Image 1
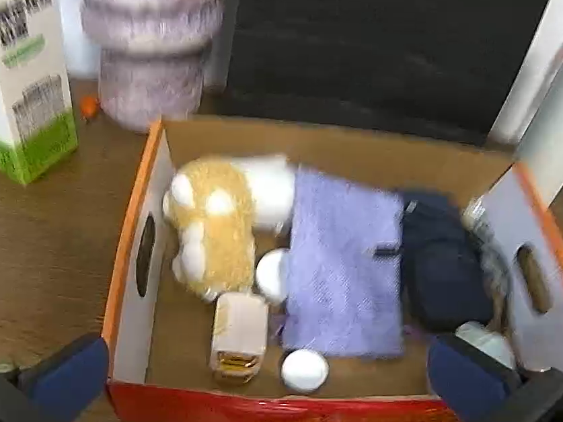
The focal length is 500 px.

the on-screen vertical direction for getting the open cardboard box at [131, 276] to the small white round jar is down
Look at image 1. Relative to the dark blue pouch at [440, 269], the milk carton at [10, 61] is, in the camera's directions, 332 millimetres left, 160 millimetres up and 47 millimetres back.
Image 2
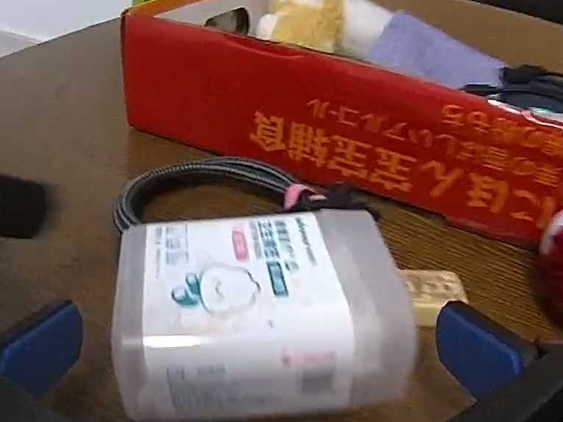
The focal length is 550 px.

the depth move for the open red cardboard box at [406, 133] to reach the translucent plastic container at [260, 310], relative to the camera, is closer
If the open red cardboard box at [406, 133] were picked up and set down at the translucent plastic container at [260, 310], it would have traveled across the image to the left.
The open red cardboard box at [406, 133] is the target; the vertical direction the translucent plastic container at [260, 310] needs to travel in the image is up.
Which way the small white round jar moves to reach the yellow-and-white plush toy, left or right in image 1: left.
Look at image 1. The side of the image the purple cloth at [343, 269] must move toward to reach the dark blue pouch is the right.
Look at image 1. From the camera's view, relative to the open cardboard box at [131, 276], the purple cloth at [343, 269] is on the right.
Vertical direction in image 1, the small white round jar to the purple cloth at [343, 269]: up.
